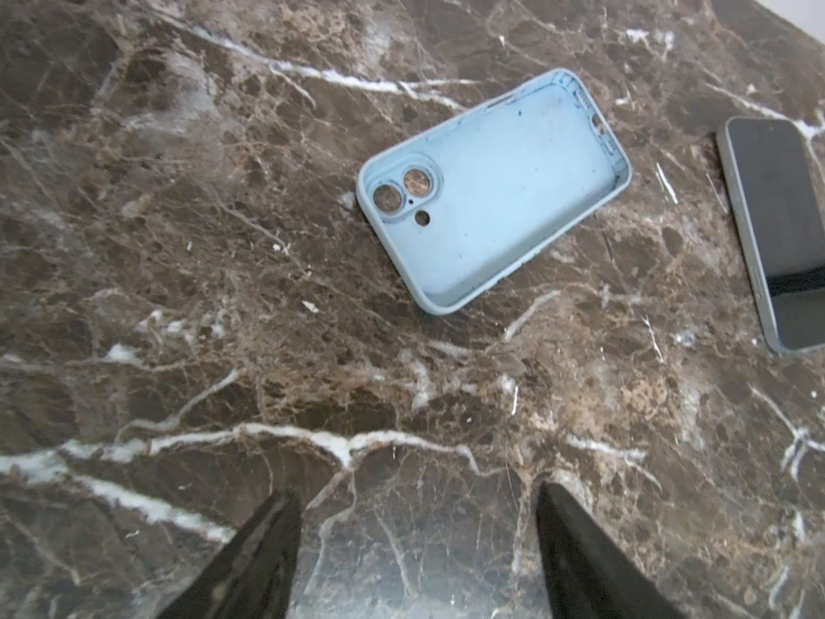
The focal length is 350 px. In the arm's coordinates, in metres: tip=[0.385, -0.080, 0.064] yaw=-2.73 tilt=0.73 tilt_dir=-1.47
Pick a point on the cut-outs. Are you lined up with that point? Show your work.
Cut-outs: pixel (417, 182)
Where the gripper would land if lowered straight down: (381, 469)
Offset right in the picture ≈ 0.016 m
Offset up in the picture ≈ 0.125 m
Picture right, in the arm's axes = (cos(yaw), sin(yaw)) = (cos(-2.73), sin(-2.73)) = (-0.916, -0.400)
Picture up, in the arm's axes = (-sin(yaw), cos(yaw)) = (0.400, -0.916)
Move = offset right · picture right + offset up · picture up = 0.016 · (-0.916, -0.400) + 0.125 · (0.400, -0.916) = (0.035, -0.121) m
New position = tip + move = (0.385, -0.080) + (0.035, -0.121) = (0.420, -0.201) m
Length of the move = √(0.035² + (-0.121)²) = 0.126 m
Lined up (within 0.02 m)? 0.126 ≥ 0.02, so no
